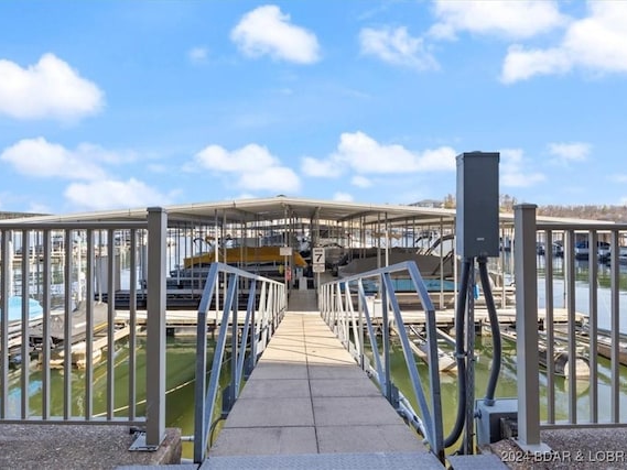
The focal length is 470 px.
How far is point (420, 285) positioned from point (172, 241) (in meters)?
18.9

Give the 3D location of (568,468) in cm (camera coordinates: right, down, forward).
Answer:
(103, 95, 192)

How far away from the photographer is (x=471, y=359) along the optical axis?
2384 millimetres

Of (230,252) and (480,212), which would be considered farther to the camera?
(230,252)

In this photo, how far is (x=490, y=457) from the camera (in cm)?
203

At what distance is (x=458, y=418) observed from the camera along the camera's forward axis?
2.40 metres

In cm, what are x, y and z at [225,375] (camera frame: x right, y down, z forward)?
(-166, 265, 880)

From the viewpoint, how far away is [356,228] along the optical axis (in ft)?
78.4

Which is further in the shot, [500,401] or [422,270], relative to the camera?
[422,270]

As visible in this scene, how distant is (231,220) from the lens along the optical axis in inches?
657

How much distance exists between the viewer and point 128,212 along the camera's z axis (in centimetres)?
1157

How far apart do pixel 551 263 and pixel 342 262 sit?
16.8m

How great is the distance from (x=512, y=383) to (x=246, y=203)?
7125 mm

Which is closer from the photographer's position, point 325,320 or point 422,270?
point 325,320

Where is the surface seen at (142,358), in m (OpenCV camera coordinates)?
(-3.80, 2.75, 10.39)

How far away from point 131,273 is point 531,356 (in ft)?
6.21

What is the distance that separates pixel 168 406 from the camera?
770cm

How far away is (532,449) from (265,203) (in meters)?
10.1

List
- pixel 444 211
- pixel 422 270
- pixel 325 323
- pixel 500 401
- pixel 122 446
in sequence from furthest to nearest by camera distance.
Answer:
pixel 422 270 → pixel 444 211 → pixel 325 323 → pixel 500 401 → pixel 122 446

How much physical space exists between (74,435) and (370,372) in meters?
3.17

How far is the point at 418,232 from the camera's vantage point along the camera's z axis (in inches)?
906

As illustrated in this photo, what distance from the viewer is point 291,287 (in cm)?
1408

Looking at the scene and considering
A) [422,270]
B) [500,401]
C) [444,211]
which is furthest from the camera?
[422,270]
